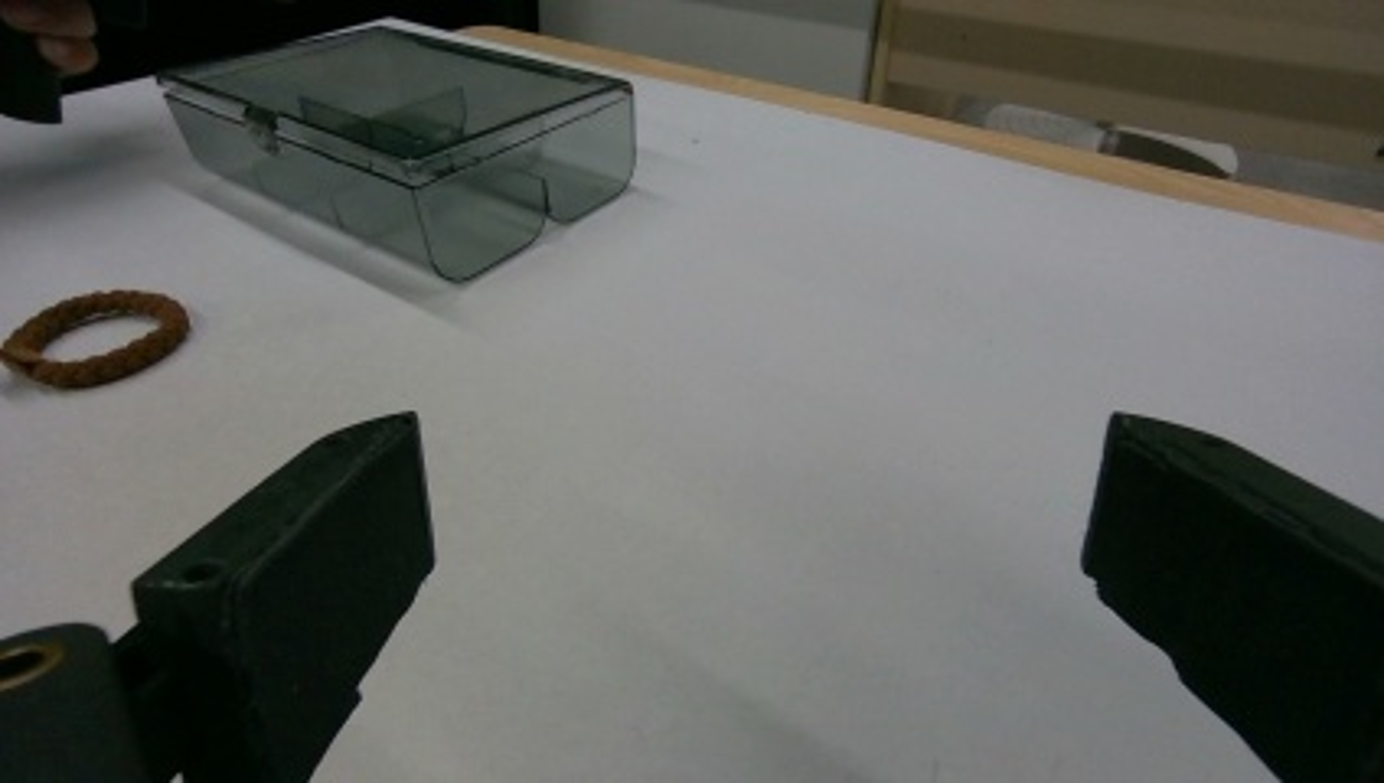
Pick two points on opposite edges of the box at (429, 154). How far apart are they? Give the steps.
Actual size: about 21.4 cm
Edge pixels: (164, 93), (615, 198)
Apparent size = sqrt((615 - 164)^2 + (198 - 93)^2) = 463 px
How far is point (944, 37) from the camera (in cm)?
129.3
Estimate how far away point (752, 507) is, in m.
0.191
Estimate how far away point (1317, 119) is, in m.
1.052
